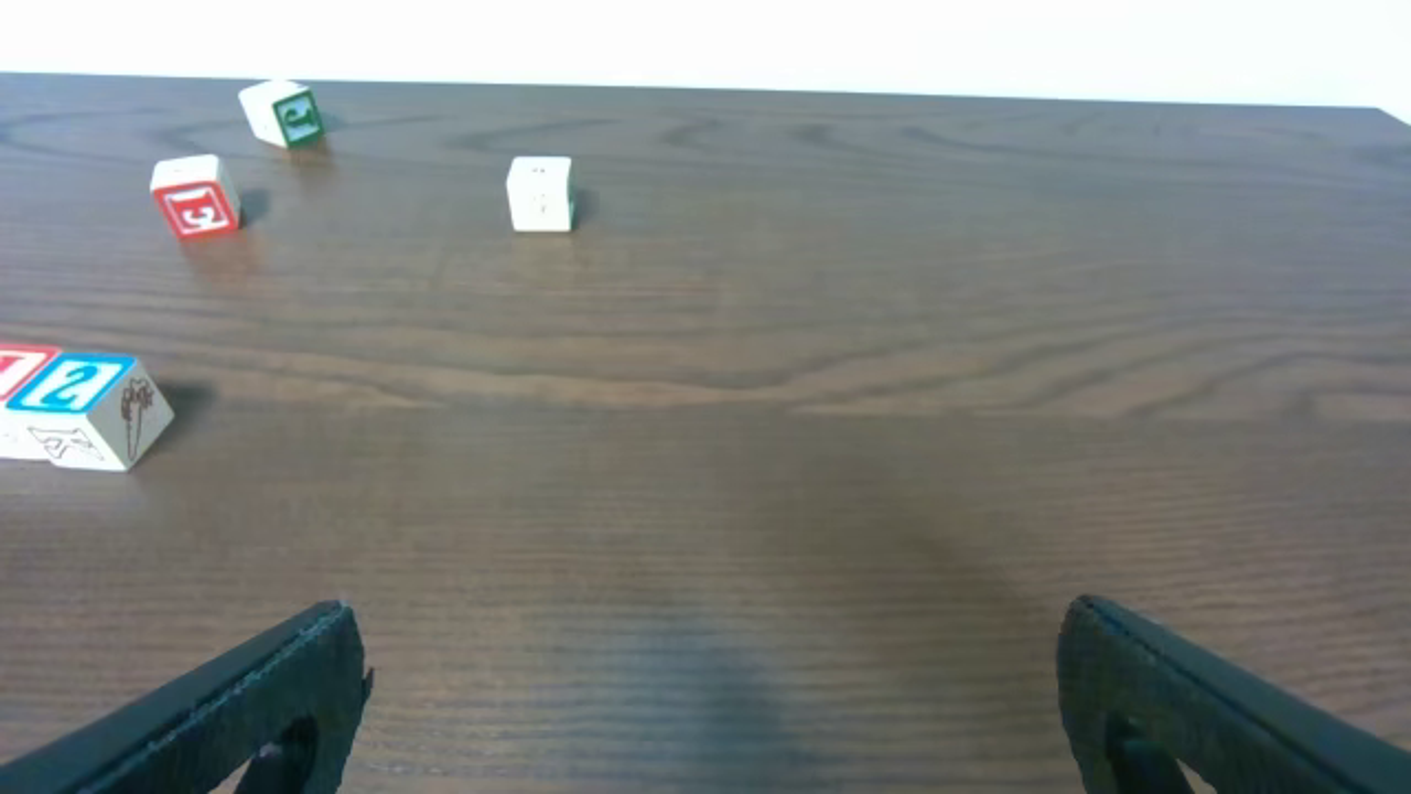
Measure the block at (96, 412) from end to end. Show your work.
True span ≈ 4.5 cm
Endpoints: (52, 363), (138, 460)
Span in the image = √((138 - 52)² + (460 - 363)²) = 130 px
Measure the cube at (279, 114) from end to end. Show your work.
True span ≈ 4.1 cm
Endpoints: (250, 124), (313, 103)
Span in the image = √((313 - 250)² + (124 - 103)²) = 66 px
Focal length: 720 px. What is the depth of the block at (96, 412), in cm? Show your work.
Depth = focal length × true span / span in the image = 720 × 4.5 / 130 = 24.9 cm
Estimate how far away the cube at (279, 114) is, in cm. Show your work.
Depth = focal length × true span / span in the image = 720 × 4.1 / 66 = 44.7 cm
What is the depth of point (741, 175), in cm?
44.4
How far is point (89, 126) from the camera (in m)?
0.469
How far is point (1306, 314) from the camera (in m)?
0.354
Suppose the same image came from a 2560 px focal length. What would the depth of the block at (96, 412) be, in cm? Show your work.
Depth = focal length × true span / span in the image = 2560 × 4.5 / 130 = 88.6 cm
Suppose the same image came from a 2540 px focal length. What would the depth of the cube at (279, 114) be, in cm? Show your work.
Depth = focal length × true span / span in the image = 2540 × 4.1 / 66 = 157.8 cm
